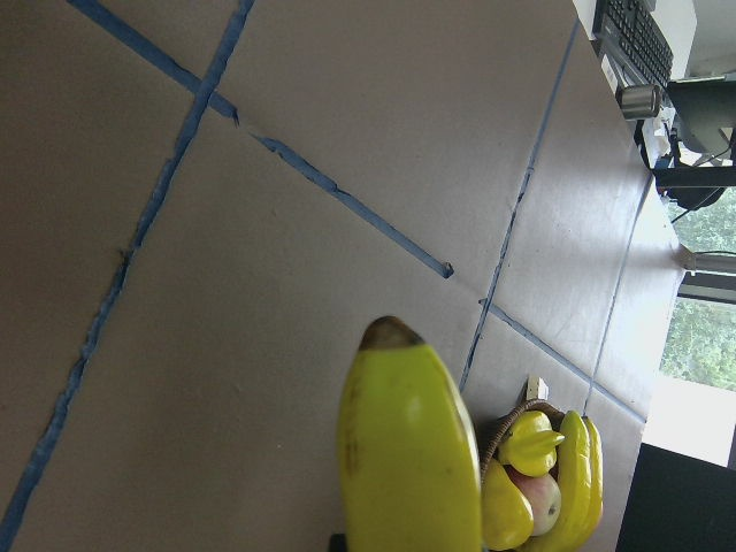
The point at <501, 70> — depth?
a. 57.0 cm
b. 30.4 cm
a.
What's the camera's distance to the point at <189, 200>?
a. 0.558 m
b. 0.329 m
b.
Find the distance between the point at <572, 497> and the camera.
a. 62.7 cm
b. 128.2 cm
a.
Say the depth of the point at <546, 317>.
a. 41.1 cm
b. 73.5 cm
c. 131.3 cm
b.
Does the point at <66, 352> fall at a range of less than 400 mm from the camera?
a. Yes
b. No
a.
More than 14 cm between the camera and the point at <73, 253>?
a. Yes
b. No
a.
